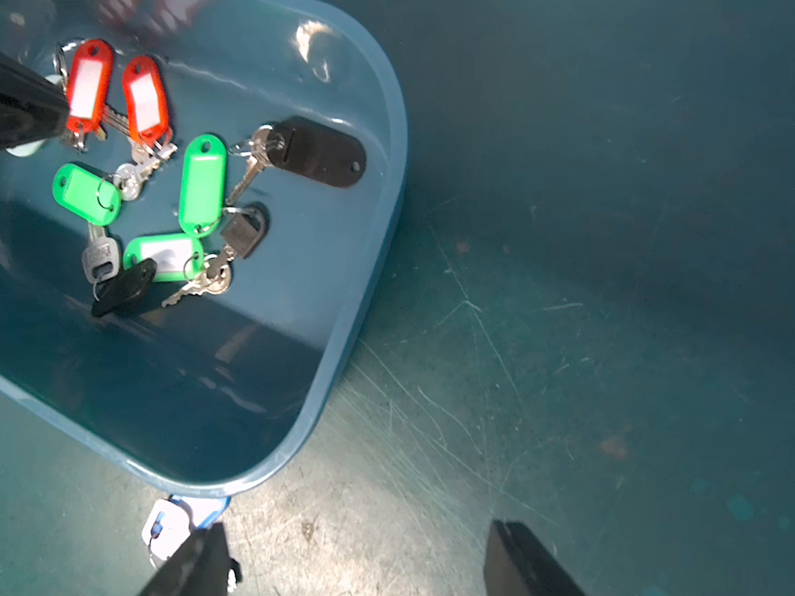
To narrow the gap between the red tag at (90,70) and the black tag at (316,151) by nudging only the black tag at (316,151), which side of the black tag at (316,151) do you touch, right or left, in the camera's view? Right
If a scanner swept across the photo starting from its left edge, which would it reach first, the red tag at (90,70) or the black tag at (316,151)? The red tag
